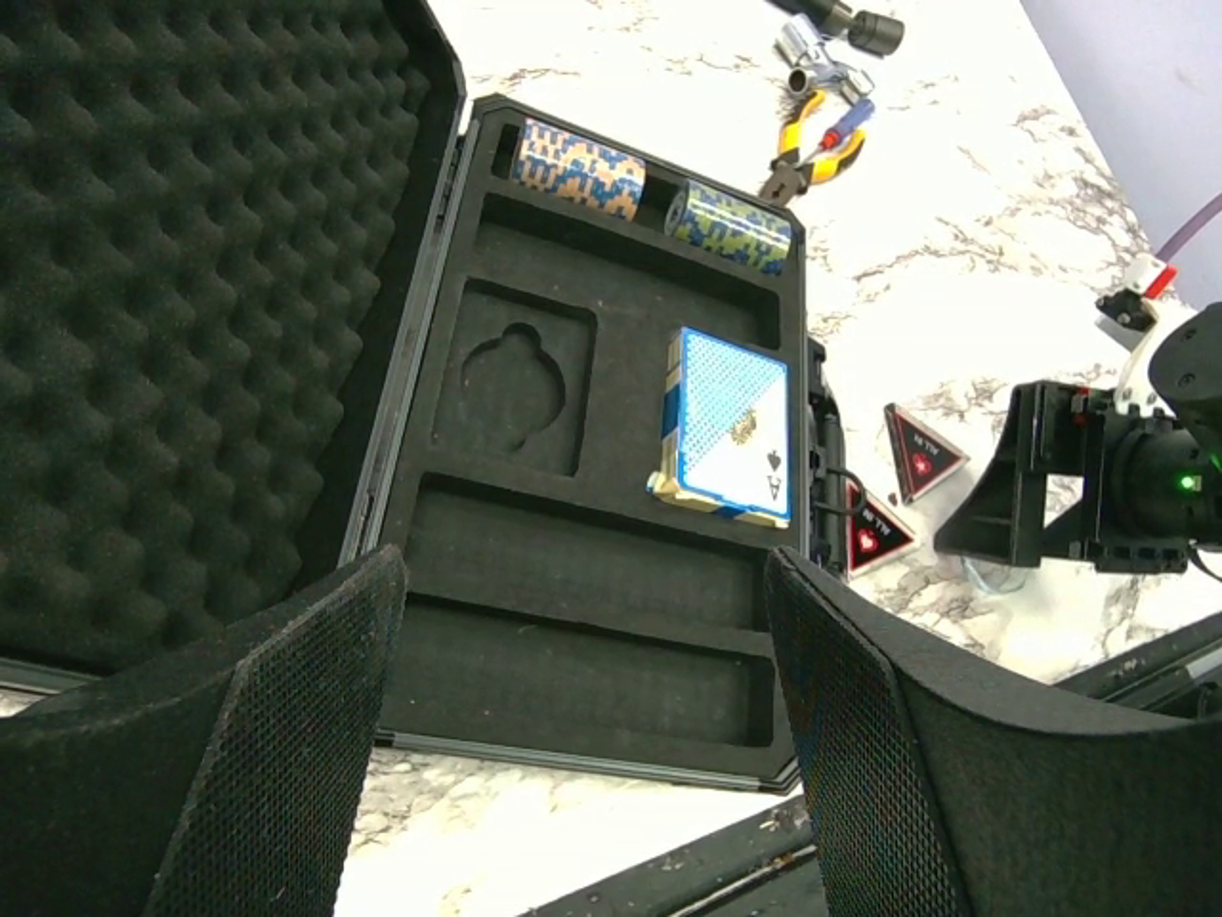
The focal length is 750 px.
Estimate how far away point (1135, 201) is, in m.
0.755
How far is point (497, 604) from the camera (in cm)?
31.1
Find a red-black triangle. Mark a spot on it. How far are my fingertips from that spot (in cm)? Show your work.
Where the fingertips would meet: pixel (583, 563), depth ≈ 14.9 cm
Red-black triangle: pixel (927, 459), depth ≈ 49.9 cm
Ahead = object depth - fingertip depth = 49.9 - 14.9 = 35.0 cm
Right of the fingertips ≈ 21.4 cm
Down from the fingertips ≈ -2.4 cm
Total distance = √(ahead² + right² + down²) = √(35.0² + 21.4² + (-2.4)²) = 41.1 cm
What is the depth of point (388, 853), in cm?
30.6
